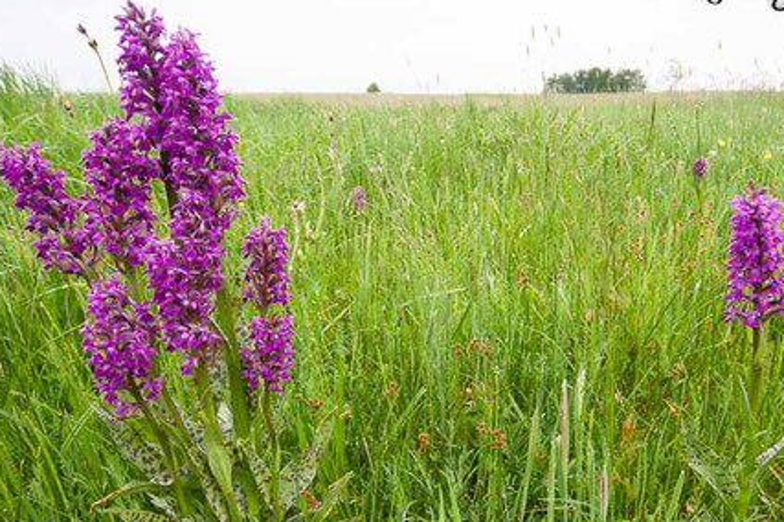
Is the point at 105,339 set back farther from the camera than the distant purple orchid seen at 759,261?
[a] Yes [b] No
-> [b] No
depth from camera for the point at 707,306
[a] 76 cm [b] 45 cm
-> [a] 76 cm
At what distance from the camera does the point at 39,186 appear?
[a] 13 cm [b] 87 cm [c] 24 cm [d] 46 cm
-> [d] 46 cm
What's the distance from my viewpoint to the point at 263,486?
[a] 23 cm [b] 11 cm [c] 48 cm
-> [c] 48 cm
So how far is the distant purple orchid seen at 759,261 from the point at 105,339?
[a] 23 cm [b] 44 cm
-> [b] 44 cm
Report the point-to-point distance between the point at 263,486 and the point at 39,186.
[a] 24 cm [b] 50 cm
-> [a] 24 cm
